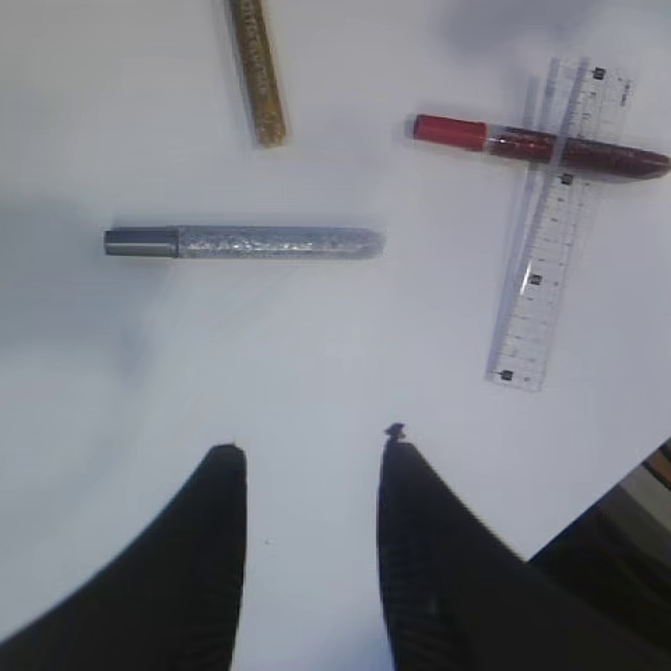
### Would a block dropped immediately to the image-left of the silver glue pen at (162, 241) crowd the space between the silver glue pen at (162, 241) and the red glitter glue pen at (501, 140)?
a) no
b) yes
a

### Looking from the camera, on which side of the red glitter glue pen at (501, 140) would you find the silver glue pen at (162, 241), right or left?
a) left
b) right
a

